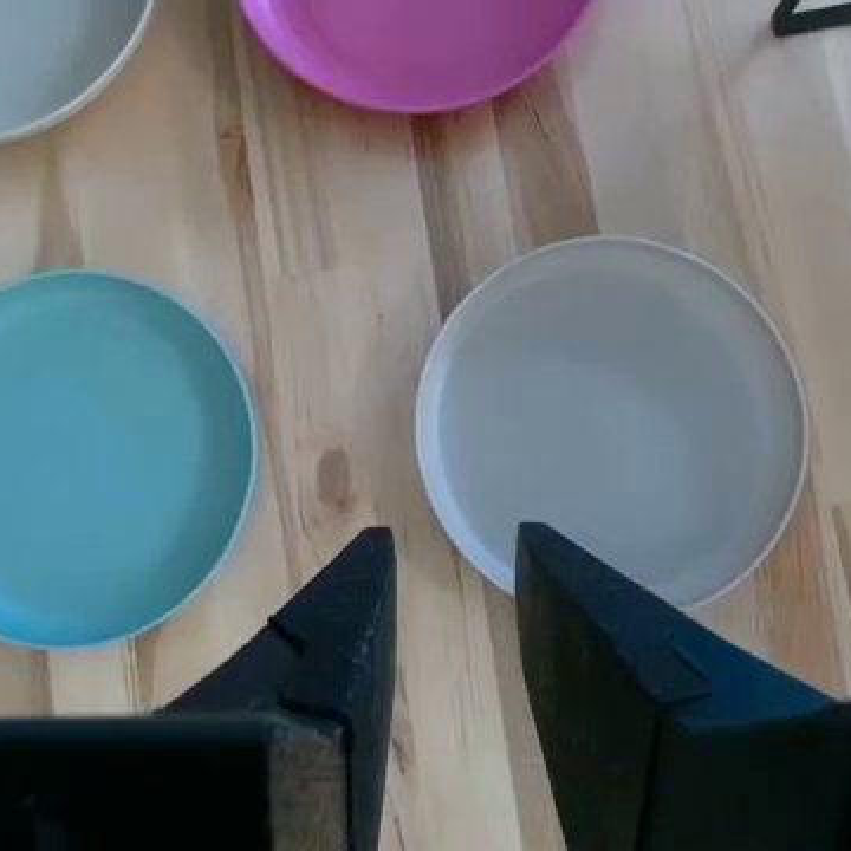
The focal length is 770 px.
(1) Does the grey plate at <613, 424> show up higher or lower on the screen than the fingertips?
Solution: higher
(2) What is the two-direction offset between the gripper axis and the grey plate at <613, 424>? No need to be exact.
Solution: right by 4 in; down by 3 in
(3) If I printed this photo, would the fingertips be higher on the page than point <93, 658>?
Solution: yes
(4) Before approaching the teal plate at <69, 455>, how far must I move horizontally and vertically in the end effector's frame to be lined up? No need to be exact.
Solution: left by 7 in; down by 4 in
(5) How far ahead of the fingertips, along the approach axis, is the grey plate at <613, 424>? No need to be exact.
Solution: 10 in
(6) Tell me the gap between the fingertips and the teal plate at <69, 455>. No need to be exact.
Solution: 13 in
